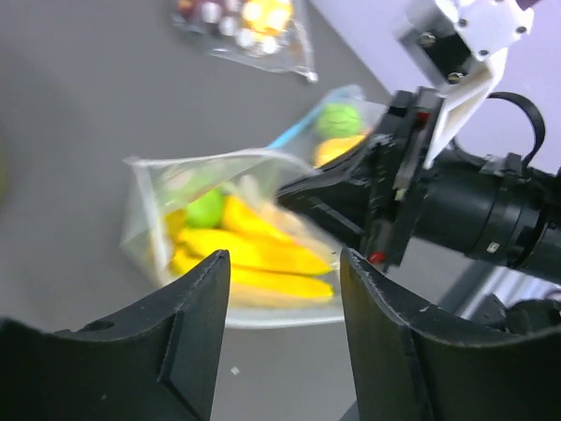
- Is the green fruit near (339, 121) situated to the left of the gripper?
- no
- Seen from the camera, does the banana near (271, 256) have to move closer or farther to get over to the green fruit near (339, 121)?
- farther
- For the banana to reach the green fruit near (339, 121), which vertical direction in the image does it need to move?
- up
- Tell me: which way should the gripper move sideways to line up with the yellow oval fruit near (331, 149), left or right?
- right
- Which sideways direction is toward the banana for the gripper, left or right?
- left
